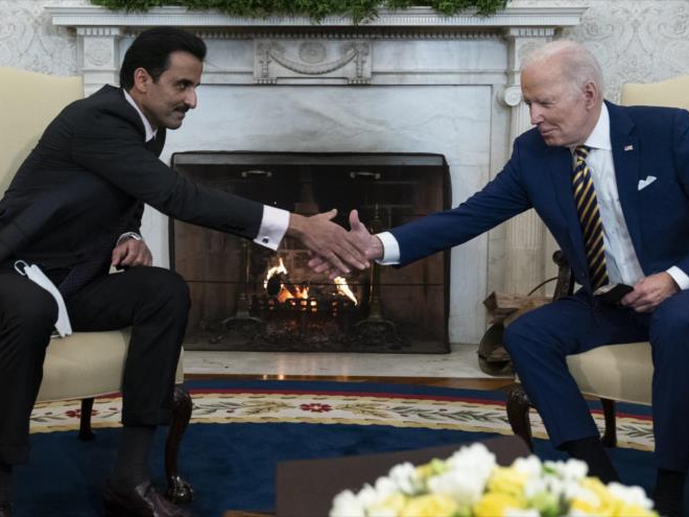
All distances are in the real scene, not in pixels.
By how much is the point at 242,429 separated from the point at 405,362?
4.38 feet

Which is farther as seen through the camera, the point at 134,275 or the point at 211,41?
the point at 211,41

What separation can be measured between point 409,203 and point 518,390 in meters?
2.18

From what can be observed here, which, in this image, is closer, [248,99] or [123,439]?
[123,439]

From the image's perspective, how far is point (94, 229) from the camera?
2.59 metres

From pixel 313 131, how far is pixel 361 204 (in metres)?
0.40

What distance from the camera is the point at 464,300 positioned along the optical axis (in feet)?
15.7

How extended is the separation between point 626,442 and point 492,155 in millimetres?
1818

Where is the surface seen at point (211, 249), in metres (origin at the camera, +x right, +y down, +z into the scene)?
(-0.62, -0.04, 4.74)

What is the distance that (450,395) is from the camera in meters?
3.82

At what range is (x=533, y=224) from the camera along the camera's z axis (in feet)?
15.0

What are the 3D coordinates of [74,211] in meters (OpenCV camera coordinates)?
(-0.67, -0.12, 2.53)

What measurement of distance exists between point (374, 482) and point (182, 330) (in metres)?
1.04

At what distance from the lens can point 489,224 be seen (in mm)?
2842

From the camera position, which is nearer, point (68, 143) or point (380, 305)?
point (68, 143)

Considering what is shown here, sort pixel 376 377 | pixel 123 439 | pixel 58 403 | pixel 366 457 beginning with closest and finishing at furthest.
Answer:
pixel 366 457, pixel 123 439, pixel 58 403, pixel 376 377

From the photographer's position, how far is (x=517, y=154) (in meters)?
2.74

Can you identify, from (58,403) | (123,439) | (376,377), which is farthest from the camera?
(376,377)

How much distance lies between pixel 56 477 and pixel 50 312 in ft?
2.14

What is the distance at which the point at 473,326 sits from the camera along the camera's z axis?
479 centimetres

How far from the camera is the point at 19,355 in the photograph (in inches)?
88.5

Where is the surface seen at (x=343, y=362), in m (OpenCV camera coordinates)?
(0.00, 0.45, 4.42)

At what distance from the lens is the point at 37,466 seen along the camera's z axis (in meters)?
2.85
